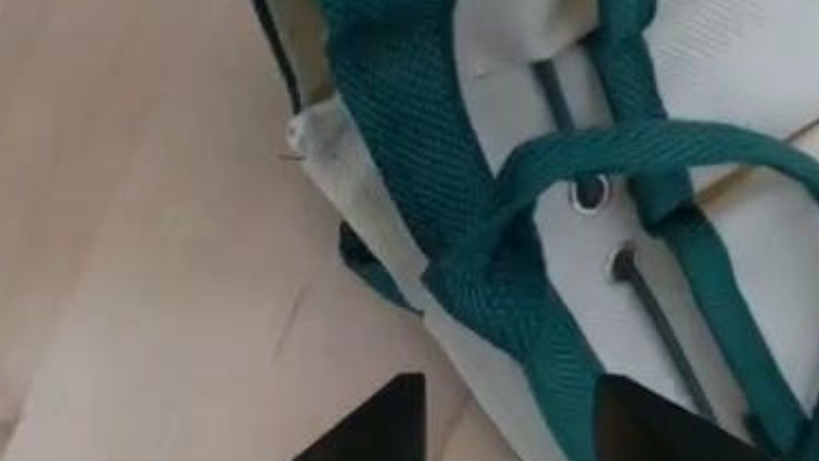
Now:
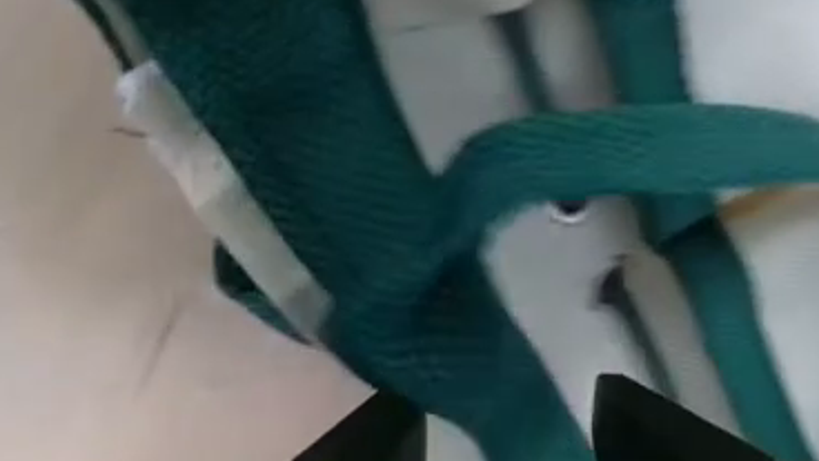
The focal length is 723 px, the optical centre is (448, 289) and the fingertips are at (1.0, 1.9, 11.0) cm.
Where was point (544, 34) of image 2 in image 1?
[563, 76]
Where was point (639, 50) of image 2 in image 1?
[625, 84]
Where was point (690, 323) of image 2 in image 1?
[684, 289]
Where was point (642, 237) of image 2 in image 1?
[640, 223]
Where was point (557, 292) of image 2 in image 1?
[583, 271]
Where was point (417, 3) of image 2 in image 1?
[485, 58]
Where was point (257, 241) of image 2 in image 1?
[377, 227]
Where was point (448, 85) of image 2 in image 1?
[503, 114]
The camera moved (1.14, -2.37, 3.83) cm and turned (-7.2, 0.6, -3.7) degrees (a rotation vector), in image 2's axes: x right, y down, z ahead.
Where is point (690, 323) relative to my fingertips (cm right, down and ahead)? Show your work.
Same point in image 1: (684, 289)
Lens distortion: small
Corrected for the turn = (684, 289) rotated by (7.2, -0.6, 3.7) degrees = (680, 213)
Shift in y = 213 - 323 = -110 px
Pixels from centre = 213 - 289 = -76 px
Depth = (focal length * move down - pixels from centre * move ahead) / shift = (723 * (-2.37) - (-76) * 3.83) / (-110) = (-1713.51 - (-291.08)) / (-110) = -1422.43 / (-110) = 12.9 cm
Right of the camera = (x - centre x) * depth / focal length = (690 - 448) * 12.9 / 723 = 4.3 cm
Down from the camera = (y - centre y) * depth / focal length = (323 - 289) * 12.9 / 723 = 0.6 cm
From the fingertips = (right, down, depth) - fingertips = (4.3, 0.6, 12.9) - (1.0, 1.9, 11.0) = (3.3, -1.3, 1.9) cm
Between the fingers? no
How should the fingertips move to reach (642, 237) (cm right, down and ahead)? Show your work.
Same point in image 1: (640, 223)
Lens distortion: small
Corrected for the turn = (640, 223) rotated by (7.2, -0.6, 3.7) degrees = (642, 143)
Shift in y = 143 - 237 = -94 px
Pixels from centre = 143 - 289 = -146 px
Depth = (focal length * move down - pixels from centre * move ahead) / shift = (723 * (-2.37) - (-146) * 3.83) / (-94) = (-1713.51 - (-559.18)) / (-94) = -1154.33 / (-94) = 12.3 cm
Right of the camera = (x - centre x) * depth / focal length = (642 - 448) * 12.3 / 723 = 3.3 cm
Down from the camera = (y - centre y) * depth / focal length = (237 - 289) * 12.3 / 723 = -0.9 cm
From the fingertips = (right, down, depth) - fingertips = (3.3, -0.9, 12.3) - (1.0, 1.9, 11.0) = (2.3, -2.8, 1.3) cm
Between the fingers? no
